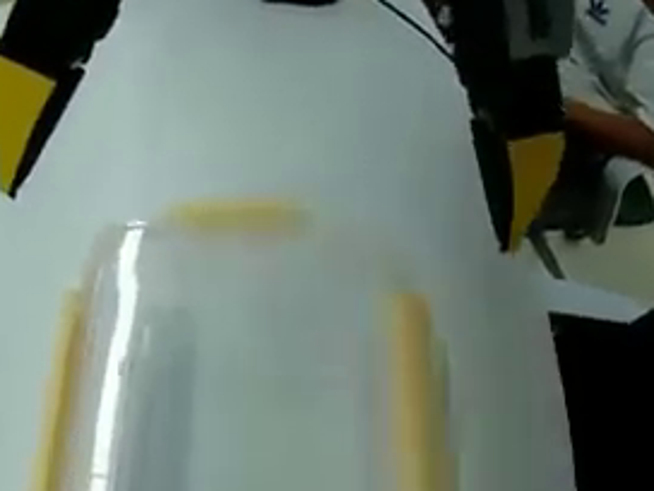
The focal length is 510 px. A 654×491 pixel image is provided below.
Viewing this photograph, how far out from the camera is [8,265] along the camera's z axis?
0.957 ft

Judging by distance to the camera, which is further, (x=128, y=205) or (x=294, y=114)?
(x=294, y=114)

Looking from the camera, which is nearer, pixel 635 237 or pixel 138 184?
pixel 138 184

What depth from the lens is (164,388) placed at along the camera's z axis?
0.252m

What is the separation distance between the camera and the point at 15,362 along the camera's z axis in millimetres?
251

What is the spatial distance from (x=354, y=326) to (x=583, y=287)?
0.420 m

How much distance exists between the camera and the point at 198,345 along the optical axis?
270 millimetres

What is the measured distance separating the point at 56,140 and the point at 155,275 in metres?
0.174

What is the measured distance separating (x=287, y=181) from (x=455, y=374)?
170mm

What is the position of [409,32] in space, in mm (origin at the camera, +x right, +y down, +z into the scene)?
(99, -236, 521)

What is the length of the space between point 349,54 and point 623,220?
2.374ft

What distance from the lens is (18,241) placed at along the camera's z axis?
304 millimetres

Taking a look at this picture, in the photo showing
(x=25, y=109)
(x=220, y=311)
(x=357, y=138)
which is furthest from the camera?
(x=357, y=138)

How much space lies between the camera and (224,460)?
0.233 meters

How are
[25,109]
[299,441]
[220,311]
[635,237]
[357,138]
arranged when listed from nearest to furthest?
[25,109] < [299,441] < [220,311] < [357,138] < [635,237]

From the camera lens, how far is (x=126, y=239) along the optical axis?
1.022 feet

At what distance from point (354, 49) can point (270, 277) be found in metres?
0.288

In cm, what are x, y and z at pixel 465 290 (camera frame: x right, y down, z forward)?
(8.8, 2.5, 31.6)

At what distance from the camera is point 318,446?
9.60 inches

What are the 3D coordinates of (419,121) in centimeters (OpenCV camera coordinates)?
(8.0, -10.6, 41.6)

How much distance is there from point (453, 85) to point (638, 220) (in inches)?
27.36

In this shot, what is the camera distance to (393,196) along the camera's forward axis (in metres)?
0.357

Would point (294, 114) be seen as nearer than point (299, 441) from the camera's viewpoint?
No
